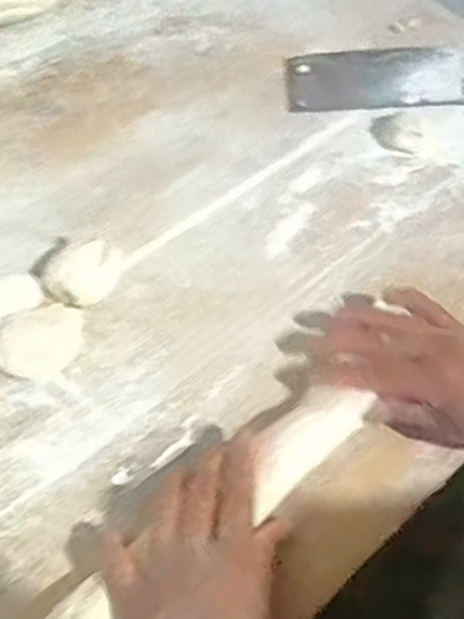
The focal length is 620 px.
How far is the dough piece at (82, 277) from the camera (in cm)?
48.3
